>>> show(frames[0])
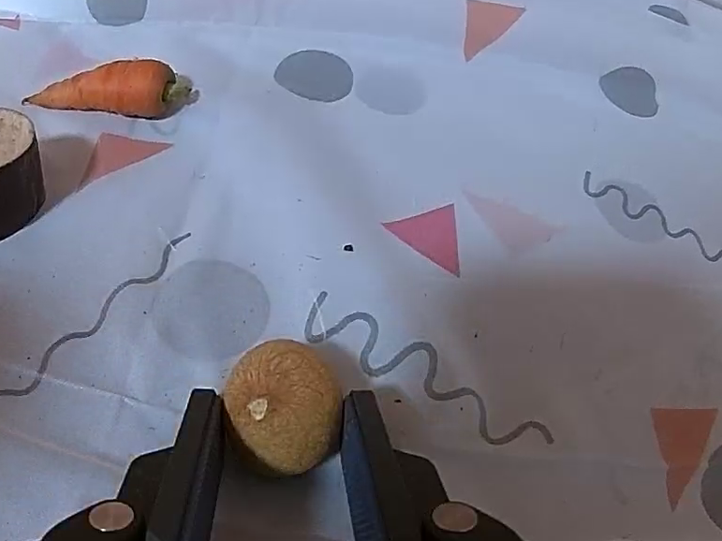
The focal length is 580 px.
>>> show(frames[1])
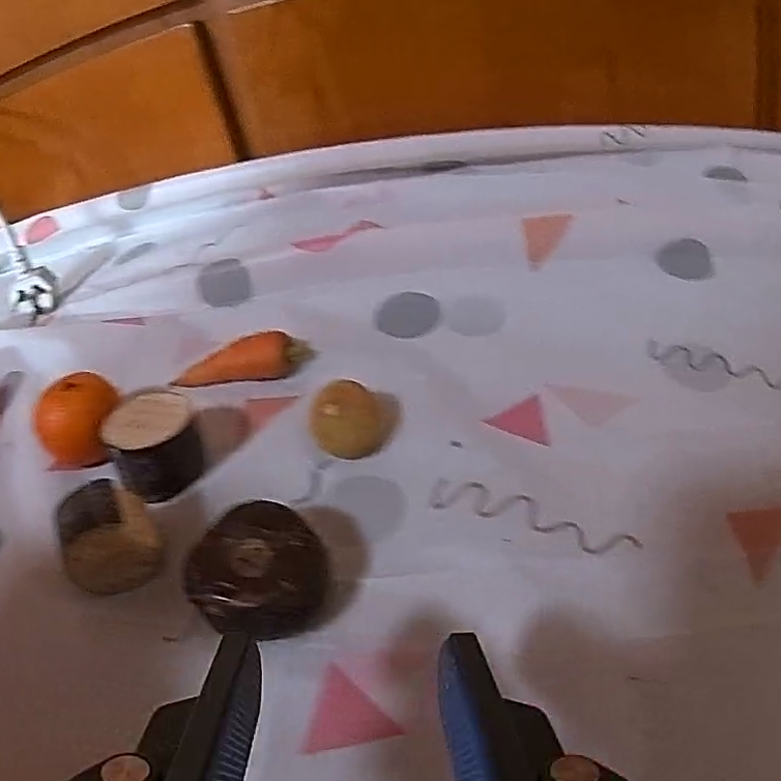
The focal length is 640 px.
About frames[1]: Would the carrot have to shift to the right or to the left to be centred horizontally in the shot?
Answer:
right
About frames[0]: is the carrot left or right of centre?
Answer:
left
